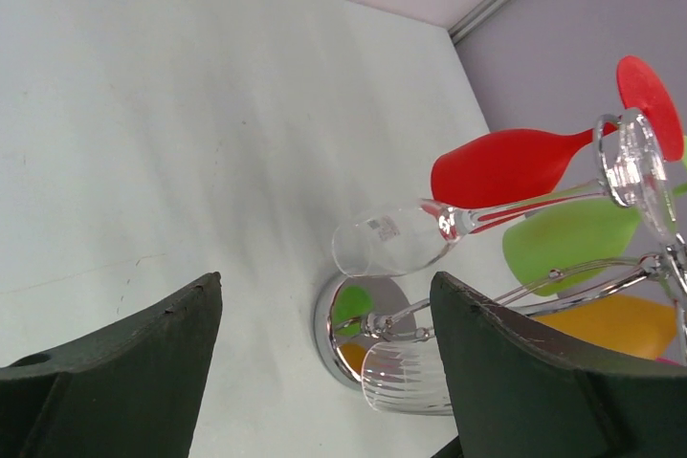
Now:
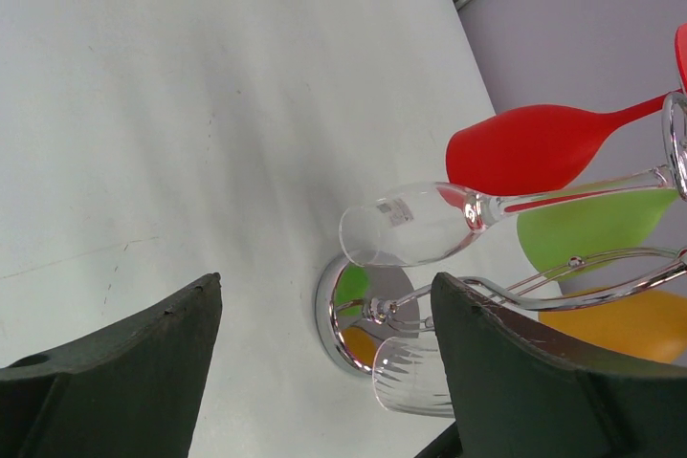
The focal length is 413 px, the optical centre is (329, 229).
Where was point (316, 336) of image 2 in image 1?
[314, 349]
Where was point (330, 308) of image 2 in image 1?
[328, 323]
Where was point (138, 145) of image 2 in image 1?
[151, 171]
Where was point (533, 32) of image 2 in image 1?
[526, 63]
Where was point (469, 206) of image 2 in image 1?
[443, 218]
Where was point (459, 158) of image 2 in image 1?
[442, 178]
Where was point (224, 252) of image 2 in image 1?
[228, 269]
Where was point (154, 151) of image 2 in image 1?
[165, 176]
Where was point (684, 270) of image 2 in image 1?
[644, 275]
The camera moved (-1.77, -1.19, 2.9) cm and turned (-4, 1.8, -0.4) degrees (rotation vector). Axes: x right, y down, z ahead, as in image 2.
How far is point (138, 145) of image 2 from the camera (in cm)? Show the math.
Match in image 1: (151, 171)
Lens distortion: small
With the camera's turn undone = (151, 171) rotated by (4, -1.8, 0.4) degrees = (134, 139)
Parallax in y = 139 - 145 = -6 px, too small to triangulate
Depth ≈ 37.3 cm
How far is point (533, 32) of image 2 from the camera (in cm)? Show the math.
Match in image 1: (526, 63)
Lens distortion: small
With the camera's turn undone = (526, 63) rotated by (4, -1.8, 0.4) degrees = (517, 33)
Parallax in x = 517 - 533 = -16 px
Pixels from centre = 517 - 329 = 188 px
Depth = (focal length · move right - pixels from centre · move ahead) / parallax = (413 · (-1.77) - 188 · 2.9) / (-16) = (-731.01 - 545.2) / (-16) = -1276.21 / (-16) = 79.8 cm
